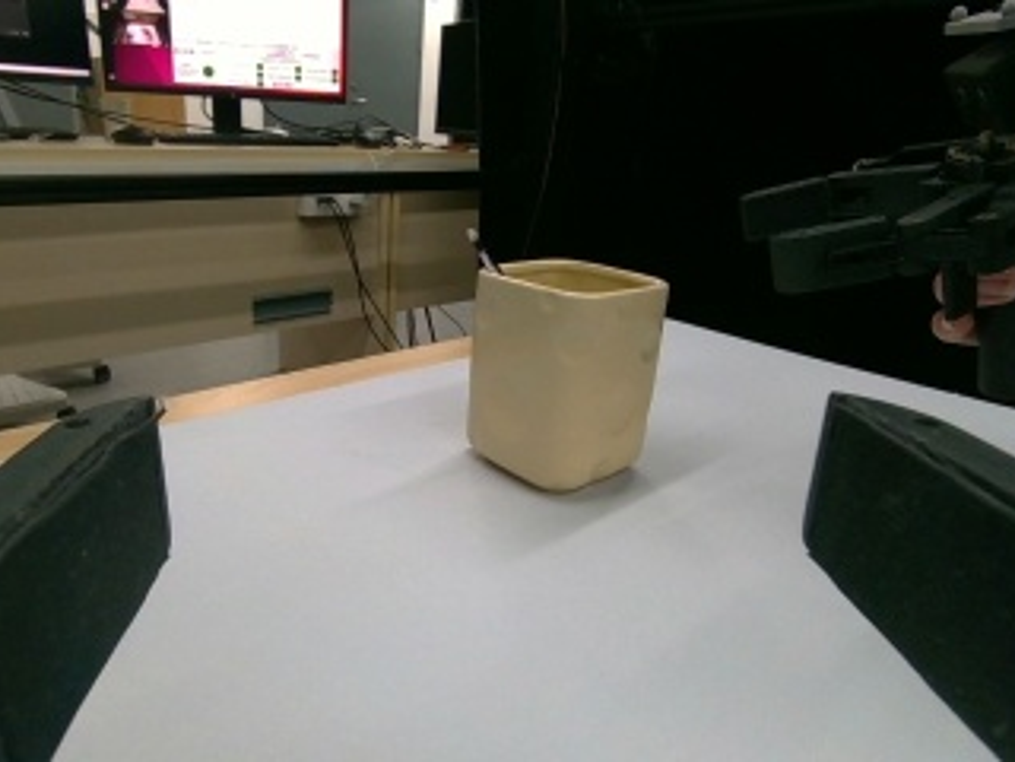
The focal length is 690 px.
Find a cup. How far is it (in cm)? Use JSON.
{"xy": [563, 373], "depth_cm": 33.7}
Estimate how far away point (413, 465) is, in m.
0.397
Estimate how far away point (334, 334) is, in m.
1.836
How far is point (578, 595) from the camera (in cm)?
29.0
